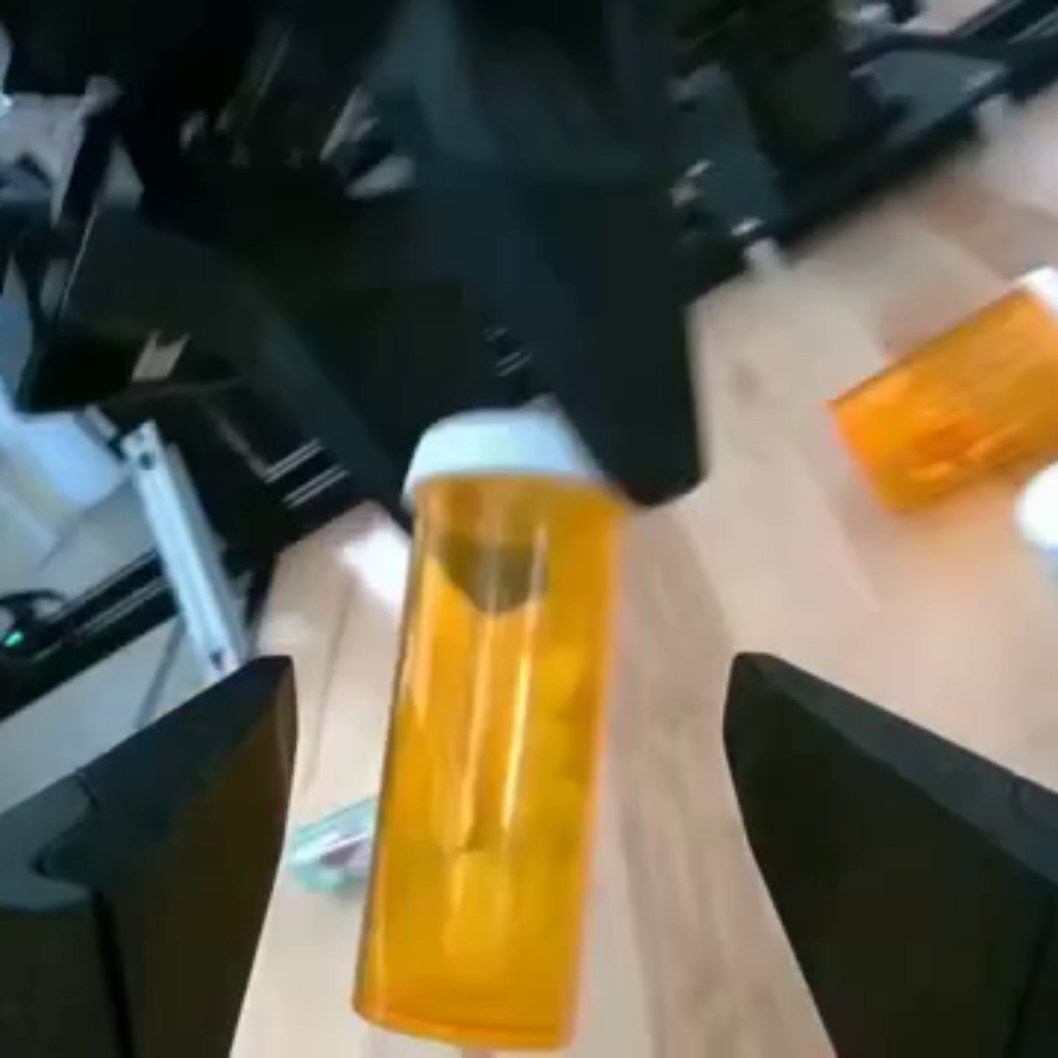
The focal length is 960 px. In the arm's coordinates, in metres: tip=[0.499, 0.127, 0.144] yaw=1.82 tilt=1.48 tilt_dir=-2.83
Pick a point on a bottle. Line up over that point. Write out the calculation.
Bottle: at (489, 777)
Spot straight below the gripper: (519, 696)
Offset right in the picture: about -0.003 m
Offset up in the picture: about -0.015 m
Picture right, in the arm's axes = (cos(yaw), sin(yaw)) = (cos(1.82), sin(1.82)) = (-0.247, 0.969)
Picture up, in the arm's axes = (-sin(yaw), cos(yaw)) = (-0.969, -0.247)
Move = offset right * picture right + offset up * picture up = -0.003 * (-0.247, 0.969) + (-0.015) * (-0.969, -0.247) = (0.015, 0.001) m
Goal = tip + move = (0.499, 0.127) + (0.015, 0.001) = (0.514, 0.128) m
Length of the move = sqrt(0.015^2 + 0.001^2) = 0.015 m
Lined up before moving (within 0.02 m)? 0.015 < 0.02, so yes
